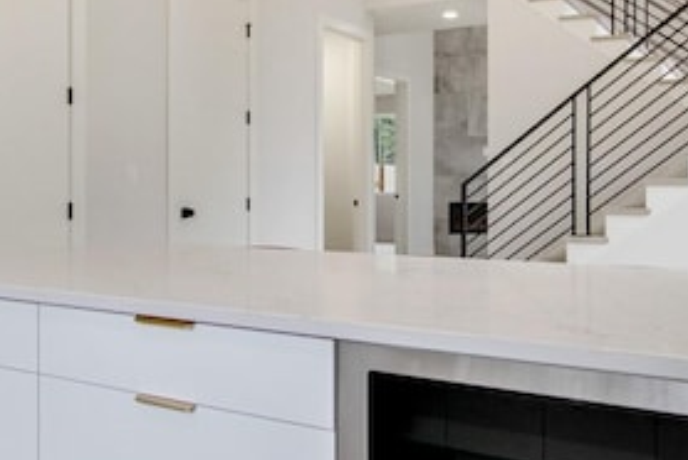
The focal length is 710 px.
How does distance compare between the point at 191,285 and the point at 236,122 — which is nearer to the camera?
the point at 191,285

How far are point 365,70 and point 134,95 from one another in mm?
2768

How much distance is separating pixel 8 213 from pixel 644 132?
14.3ft

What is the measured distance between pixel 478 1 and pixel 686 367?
17.9ft

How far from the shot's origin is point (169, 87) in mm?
4256

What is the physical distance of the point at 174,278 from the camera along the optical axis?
59.3 inches

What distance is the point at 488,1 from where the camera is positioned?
222 inches

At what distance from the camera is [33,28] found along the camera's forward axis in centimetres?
341

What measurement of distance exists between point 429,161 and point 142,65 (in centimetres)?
540

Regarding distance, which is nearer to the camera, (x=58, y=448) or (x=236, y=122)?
(x=58, y=448)

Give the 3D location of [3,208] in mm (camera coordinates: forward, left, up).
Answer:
(3325, 1576, 108)

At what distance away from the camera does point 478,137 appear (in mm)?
8858

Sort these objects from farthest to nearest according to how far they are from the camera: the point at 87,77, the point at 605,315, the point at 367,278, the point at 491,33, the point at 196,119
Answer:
1. the point at 491,33
2. the point at 196,119
3. the point at 87,77
4. the point at 367,278
5. the point at 605,315

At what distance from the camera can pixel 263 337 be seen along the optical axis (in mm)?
1133

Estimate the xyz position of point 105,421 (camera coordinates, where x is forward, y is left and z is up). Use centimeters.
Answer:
(134, 44, -35)

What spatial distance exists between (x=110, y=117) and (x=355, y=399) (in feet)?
10.5

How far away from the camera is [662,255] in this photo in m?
4.07

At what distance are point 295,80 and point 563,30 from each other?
2.10m

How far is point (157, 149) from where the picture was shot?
13.8 ft

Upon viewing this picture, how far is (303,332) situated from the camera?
1.09 m

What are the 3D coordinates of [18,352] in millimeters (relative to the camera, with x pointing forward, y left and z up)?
(1453, 647, -238)

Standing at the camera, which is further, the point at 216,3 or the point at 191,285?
the point at 216,3

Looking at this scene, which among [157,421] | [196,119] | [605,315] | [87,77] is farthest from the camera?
[196,119]
